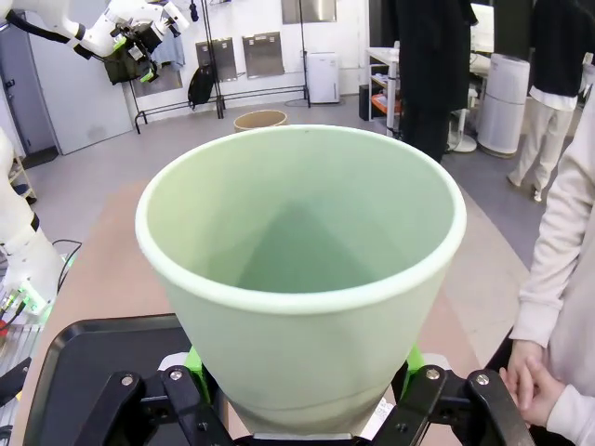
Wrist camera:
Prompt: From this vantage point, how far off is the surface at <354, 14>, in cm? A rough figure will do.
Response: 324 centimeters from the camera.

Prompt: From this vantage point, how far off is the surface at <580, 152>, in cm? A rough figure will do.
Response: 36 centimeters from the camera.

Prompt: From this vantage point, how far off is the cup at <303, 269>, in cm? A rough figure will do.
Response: 14 centimeters from the camera.

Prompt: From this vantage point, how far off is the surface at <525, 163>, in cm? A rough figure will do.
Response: 198 centimeters from the camera.

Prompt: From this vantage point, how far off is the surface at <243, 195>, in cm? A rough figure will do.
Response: 12 centimeters from the camera.

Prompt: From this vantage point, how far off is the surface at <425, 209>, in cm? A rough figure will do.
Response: 9 centimeters from the camera.

